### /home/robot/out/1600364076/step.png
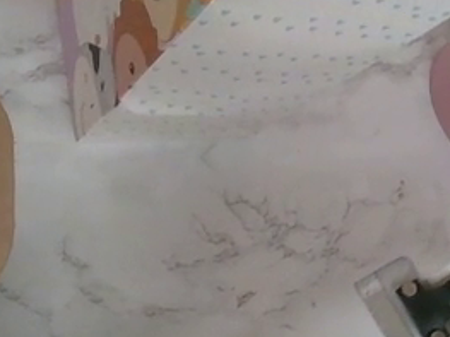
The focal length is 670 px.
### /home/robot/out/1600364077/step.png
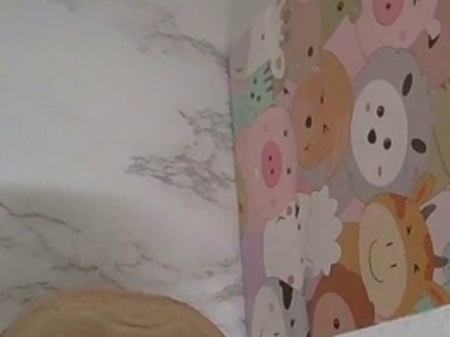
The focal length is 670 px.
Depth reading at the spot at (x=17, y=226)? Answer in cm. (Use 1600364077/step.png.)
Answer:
35.7 cm
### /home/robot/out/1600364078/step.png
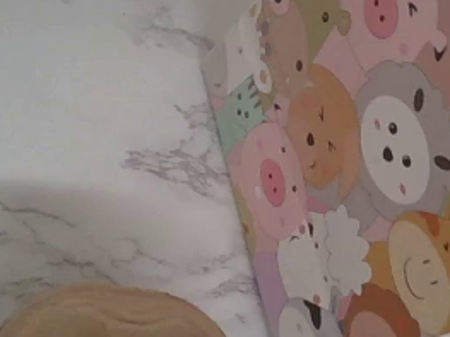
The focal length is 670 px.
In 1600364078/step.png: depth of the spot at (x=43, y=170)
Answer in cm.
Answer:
37.1 cm
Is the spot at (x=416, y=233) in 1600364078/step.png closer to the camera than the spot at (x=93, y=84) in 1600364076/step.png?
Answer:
yes
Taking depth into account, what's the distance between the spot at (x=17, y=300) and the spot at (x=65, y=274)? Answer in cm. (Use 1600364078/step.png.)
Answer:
2.8 cm
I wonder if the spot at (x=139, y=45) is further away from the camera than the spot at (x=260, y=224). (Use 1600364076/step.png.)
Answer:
no
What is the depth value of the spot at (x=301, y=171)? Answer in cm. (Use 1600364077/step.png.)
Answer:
36.6 cm
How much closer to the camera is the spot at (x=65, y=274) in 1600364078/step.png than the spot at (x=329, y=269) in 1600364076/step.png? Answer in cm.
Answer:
6.7 cm
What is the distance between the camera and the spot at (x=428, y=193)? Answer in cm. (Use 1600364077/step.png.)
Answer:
27.7 cm
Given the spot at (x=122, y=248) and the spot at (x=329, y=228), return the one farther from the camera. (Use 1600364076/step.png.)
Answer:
the spot at (x=329, y=228)
